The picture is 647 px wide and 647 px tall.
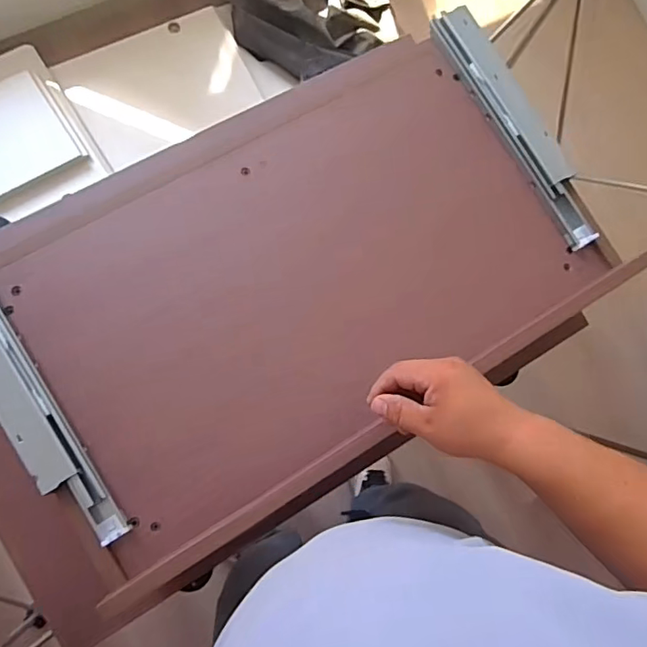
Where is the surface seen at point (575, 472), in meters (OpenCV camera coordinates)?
(0.207, 0.123, 0.418)

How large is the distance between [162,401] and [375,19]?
153.5 cm

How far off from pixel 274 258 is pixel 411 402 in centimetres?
37.9

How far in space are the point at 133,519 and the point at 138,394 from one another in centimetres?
14.8

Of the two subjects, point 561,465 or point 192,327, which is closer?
point 561,465

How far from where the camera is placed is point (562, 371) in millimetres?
1672

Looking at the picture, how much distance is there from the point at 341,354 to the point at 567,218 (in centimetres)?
36.9

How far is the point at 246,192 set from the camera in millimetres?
745

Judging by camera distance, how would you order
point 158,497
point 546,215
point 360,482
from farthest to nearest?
point 360,482, point 546,215, point 158,497

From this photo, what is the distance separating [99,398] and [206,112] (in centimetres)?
119.4

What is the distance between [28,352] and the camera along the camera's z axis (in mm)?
633

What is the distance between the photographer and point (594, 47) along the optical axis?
6.802ft

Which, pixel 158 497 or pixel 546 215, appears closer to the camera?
pixel 158 497

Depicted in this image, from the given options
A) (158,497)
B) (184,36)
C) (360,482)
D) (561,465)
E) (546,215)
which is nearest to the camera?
(561,465)

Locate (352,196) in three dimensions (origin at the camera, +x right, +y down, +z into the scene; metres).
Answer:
(0.044, -0.186, 0.786)

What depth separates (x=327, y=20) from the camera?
5.523 feet

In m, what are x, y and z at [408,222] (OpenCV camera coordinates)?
(0.128, -0.150, 0.788)

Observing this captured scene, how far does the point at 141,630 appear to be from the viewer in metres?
1.285

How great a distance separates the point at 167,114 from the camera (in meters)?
1.586

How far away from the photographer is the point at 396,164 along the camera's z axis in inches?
30.42

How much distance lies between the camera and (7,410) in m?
0.601

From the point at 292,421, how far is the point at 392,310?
22.7cm

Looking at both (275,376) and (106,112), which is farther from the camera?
(106,112)
